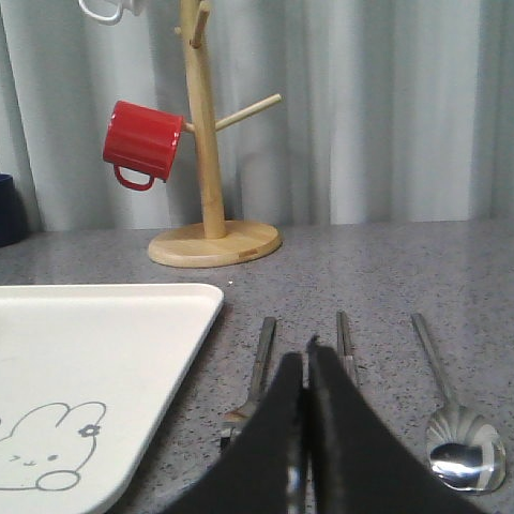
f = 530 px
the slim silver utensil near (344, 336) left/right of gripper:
right
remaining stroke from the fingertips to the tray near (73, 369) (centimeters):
20.4
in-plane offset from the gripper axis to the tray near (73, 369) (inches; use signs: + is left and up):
[6.1, -5.2]
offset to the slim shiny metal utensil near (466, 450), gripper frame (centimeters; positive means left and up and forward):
[-7.6, -11.0, 10.6]
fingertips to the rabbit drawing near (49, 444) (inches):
8.8
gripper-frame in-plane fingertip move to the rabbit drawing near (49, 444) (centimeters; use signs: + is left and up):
[13.6, -12.7]
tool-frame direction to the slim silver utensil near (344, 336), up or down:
down
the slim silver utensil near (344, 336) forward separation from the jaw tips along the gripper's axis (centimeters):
23.7
